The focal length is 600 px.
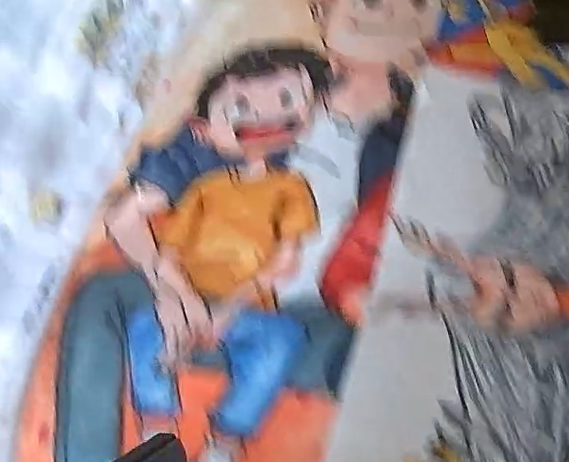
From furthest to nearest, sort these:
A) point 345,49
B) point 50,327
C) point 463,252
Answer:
point 345,49, point 50,327, point 463,252

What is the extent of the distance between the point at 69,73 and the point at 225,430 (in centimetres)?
15.5

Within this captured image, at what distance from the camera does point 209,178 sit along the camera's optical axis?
0.295m

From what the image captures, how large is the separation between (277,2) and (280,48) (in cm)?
3.9

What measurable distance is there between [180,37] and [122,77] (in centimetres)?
5.6

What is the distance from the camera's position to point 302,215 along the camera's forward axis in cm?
27.1

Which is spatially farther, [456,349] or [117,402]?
[117,402]

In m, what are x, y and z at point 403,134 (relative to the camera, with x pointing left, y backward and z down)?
(-0.055, -0.274, -0.046)

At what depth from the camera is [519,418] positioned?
0.200 m

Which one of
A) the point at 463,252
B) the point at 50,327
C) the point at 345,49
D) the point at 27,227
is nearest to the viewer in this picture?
the point at 27,227

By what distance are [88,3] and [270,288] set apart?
14.4 centimetres

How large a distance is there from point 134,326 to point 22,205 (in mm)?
82

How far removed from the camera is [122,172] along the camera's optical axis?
0.308m

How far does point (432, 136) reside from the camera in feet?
0.862

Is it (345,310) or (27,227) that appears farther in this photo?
(345,310)

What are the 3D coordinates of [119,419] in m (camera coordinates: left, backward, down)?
(0.075, -0.246, 0.080)

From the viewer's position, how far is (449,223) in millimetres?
246

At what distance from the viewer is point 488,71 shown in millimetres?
270

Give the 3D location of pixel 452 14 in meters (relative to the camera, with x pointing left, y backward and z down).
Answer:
(-0.087, -0.300, -0.120)

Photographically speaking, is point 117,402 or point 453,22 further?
point 453,22

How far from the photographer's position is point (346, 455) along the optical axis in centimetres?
21.2

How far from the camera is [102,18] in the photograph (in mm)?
227

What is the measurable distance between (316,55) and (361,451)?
0.207 m
